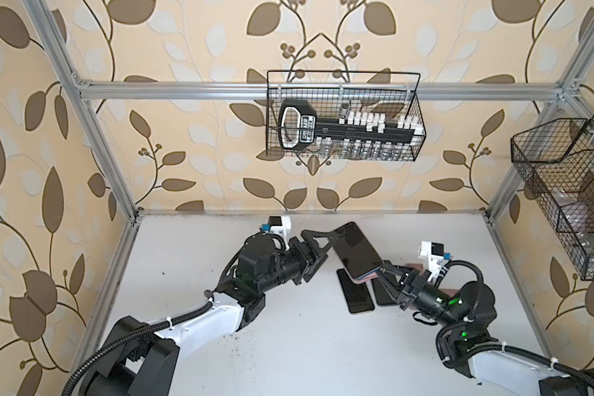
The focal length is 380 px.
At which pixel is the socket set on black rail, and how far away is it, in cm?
(355, 131), 83.8 cm
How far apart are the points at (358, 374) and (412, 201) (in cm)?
60.5
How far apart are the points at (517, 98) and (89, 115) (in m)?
1.106
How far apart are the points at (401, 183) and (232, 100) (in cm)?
56.2
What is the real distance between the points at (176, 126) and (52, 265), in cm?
46.5
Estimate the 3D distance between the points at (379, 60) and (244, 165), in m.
0.459
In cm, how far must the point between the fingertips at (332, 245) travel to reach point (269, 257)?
19.4
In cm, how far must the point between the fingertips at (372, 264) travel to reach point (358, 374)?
28.7
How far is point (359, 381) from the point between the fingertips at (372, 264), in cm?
29.4
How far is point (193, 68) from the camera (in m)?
0.908
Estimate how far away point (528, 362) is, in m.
0.544
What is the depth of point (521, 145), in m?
0.863
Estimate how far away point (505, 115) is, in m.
0.997
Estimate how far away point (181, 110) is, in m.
0.993
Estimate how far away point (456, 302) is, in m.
0.648
